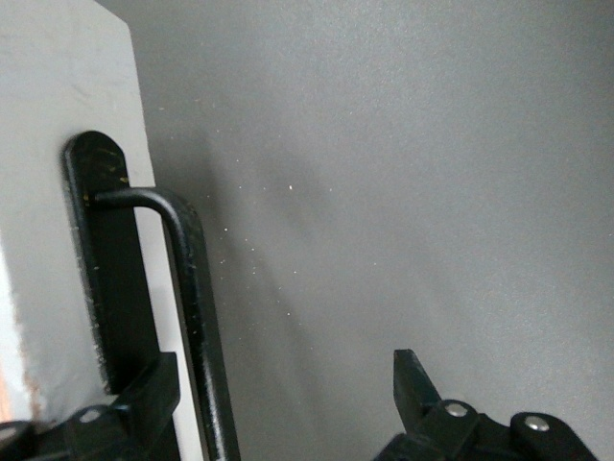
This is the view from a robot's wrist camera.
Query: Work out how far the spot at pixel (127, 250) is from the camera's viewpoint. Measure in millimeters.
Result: approx. 147 millimeters
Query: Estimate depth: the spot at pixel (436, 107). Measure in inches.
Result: approx. 10 inches
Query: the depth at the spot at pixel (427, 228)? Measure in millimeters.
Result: approx. 261 millimeters
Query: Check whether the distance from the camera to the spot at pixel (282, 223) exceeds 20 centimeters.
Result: yes
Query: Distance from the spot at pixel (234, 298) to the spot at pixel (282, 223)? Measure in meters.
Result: approx. 0.07 meters
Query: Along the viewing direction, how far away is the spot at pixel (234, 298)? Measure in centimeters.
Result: approx. 29 centimeters
